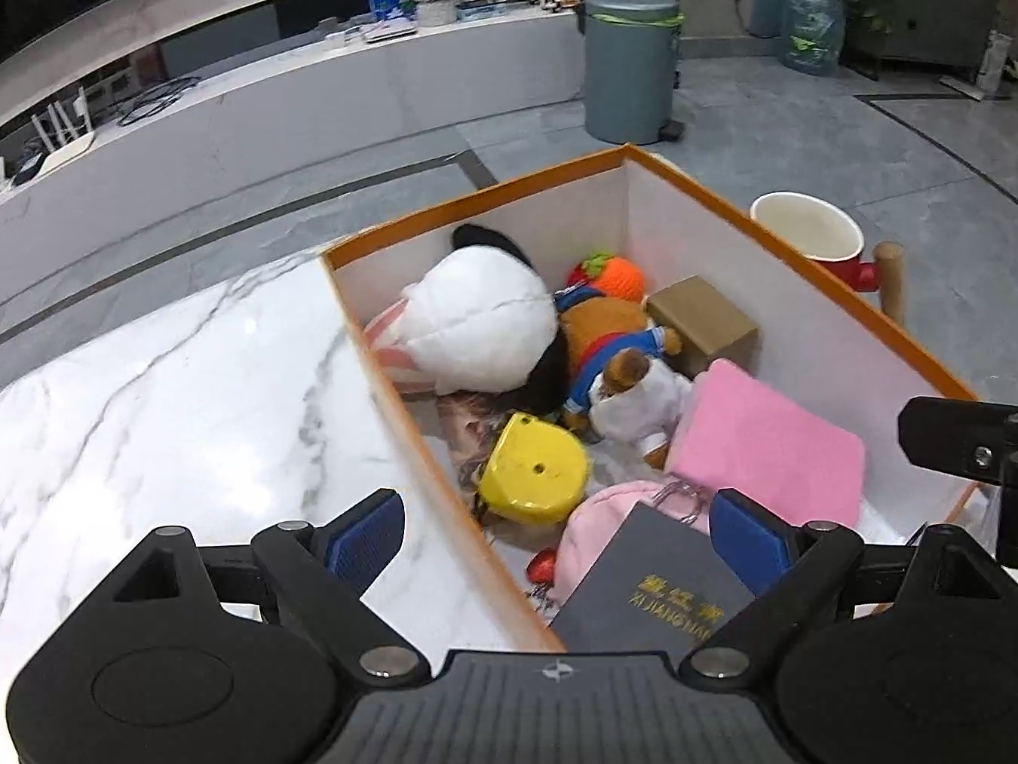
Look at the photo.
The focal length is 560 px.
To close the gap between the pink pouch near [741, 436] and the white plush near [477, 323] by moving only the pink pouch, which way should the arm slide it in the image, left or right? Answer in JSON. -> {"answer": "left"}
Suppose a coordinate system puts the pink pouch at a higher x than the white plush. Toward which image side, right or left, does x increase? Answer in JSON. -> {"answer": "right"}
